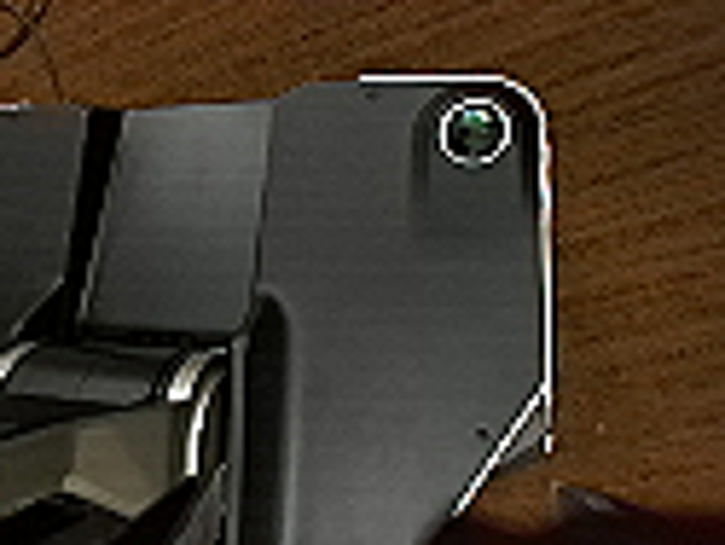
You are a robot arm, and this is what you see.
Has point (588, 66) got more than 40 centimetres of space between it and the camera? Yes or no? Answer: yes
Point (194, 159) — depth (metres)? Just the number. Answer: 0.479
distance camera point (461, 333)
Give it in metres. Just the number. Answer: 0.399
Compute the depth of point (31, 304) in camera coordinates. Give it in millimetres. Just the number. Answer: 459
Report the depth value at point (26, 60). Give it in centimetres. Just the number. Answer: 78.9
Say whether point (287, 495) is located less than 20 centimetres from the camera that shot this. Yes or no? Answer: no
